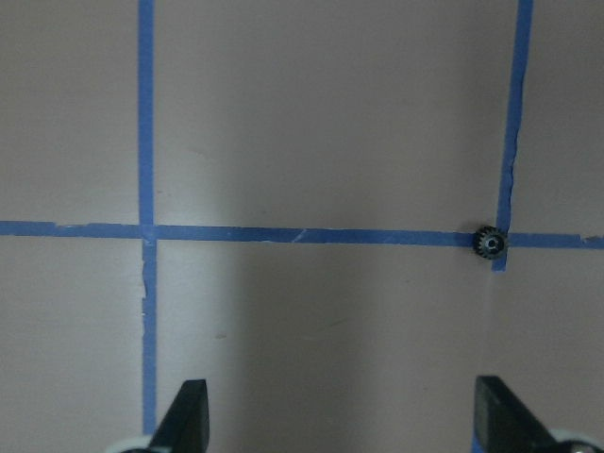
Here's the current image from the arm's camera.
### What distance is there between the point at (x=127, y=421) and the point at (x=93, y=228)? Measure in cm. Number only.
14.3

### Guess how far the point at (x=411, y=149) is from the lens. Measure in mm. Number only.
294

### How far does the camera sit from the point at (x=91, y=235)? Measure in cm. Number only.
30.1

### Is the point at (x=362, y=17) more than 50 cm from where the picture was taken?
no

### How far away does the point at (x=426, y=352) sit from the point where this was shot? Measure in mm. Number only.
312

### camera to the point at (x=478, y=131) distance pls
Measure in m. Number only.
0.292

